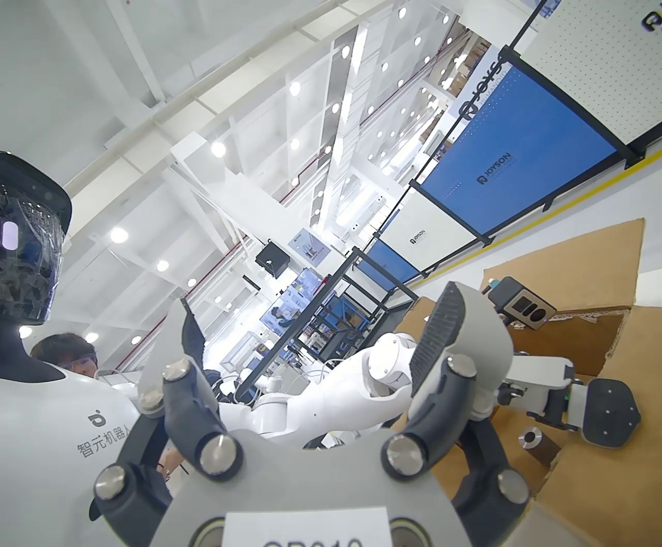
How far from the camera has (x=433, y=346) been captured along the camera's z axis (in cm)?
8.8

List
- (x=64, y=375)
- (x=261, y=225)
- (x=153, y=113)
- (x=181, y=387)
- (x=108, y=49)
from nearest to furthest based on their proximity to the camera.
1. (x=181, y=387)
2. (x=64, y=375)
3. (x=108, y=49)
4. (x=153, y=113)
5. (x=261, y=225)

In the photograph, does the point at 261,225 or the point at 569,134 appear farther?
the point at 261,225

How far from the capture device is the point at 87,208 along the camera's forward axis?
9.531 feet

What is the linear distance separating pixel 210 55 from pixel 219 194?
195.0 cm

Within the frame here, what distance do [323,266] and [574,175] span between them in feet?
10.13

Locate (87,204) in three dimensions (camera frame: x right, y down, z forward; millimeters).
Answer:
(-2905, -836, 2912)

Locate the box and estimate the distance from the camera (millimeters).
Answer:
(570, 269), 344 millimeters

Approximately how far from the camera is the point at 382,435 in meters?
0.06

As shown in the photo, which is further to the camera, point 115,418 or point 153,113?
point 153,113

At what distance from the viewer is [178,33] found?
2.62 metres

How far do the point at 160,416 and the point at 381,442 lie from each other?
2.53 inches

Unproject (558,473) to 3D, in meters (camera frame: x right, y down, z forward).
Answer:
(0.215, 0.183, 0.209)

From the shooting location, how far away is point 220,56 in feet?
10.48

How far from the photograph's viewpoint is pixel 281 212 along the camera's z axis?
4.24 m

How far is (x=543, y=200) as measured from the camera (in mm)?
2172

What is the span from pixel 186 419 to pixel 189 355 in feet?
0.09

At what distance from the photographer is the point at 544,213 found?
2.22 m
